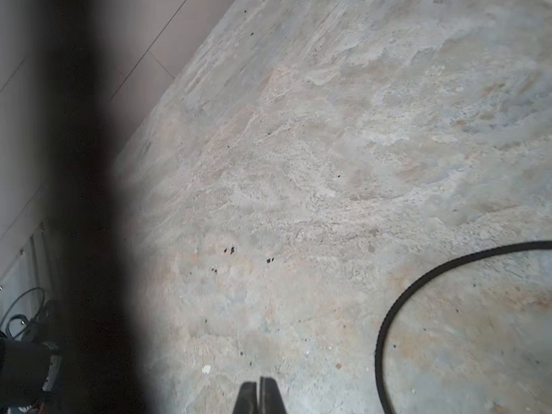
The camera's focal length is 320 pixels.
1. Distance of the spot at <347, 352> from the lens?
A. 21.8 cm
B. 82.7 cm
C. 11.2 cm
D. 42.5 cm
A
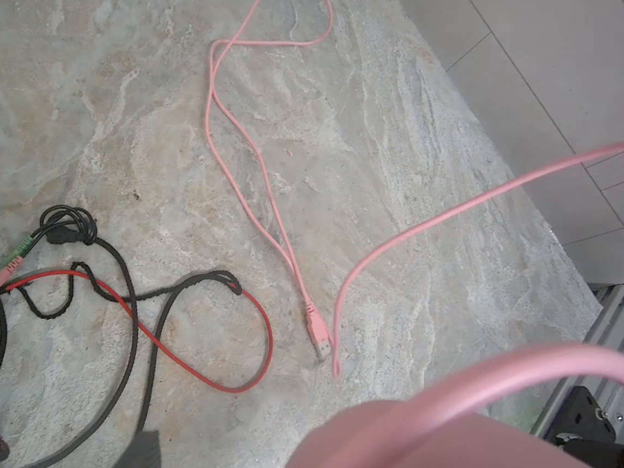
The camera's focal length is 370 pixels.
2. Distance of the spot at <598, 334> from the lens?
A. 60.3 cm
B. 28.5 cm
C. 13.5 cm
A
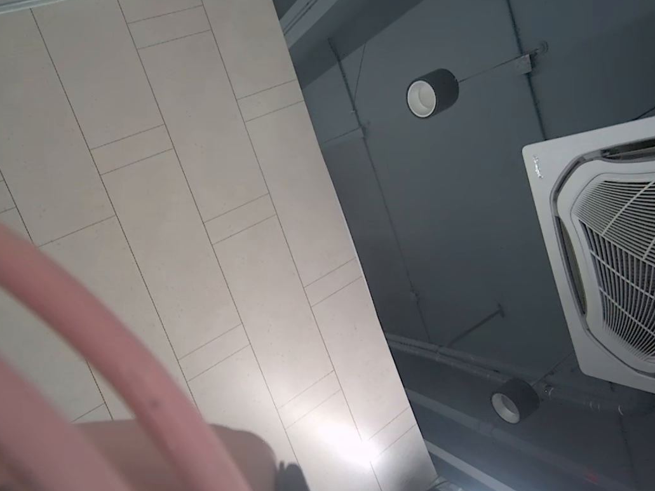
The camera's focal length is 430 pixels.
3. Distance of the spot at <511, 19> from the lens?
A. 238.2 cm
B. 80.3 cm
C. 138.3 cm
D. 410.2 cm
A
